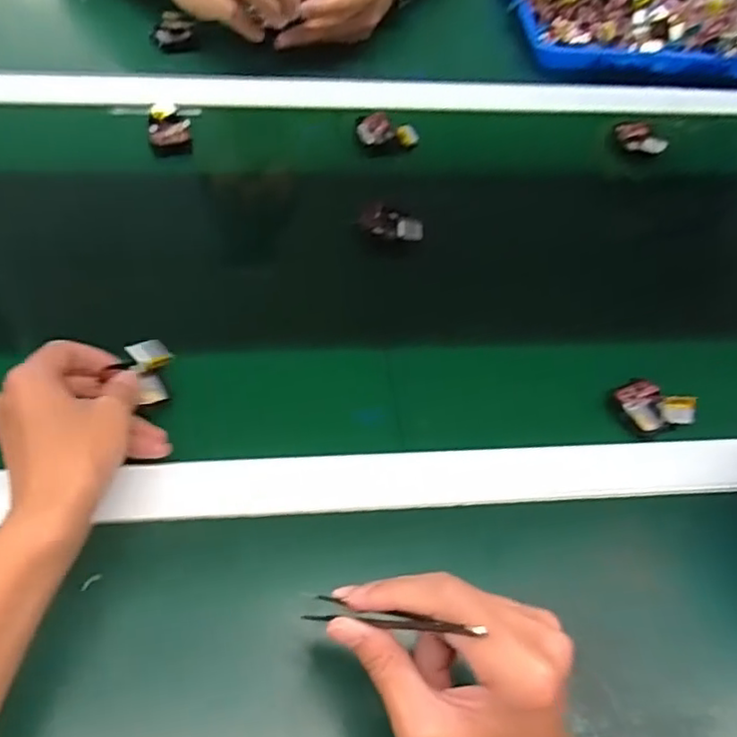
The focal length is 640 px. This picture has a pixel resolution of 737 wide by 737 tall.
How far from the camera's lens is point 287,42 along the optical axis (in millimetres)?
723

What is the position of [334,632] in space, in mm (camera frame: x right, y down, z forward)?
(-17, 128, 289)

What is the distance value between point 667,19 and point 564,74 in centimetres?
11.3

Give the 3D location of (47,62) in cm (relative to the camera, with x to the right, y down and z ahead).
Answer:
(-43.7, -39.9, 88.9)

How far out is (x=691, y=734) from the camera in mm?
366

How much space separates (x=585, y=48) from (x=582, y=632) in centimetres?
65.2

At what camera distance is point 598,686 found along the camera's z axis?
37.3cm

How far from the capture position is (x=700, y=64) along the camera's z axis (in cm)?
81.0

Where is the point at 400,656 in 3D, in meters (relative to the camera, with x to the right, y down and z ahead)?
(0.014, 0.137, 0.286)

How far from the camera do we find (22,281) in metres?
0.804

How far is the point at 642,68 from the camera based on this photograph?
2.681 feet

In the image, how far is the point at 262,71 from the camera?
78.2cm

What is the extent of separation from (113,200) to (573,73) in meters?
0.601

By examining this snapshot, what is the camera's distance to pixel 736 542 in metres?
0.462

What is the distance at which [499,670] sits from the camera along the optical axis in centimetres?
25.7

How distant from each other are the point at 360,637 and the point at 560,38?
2.390ft
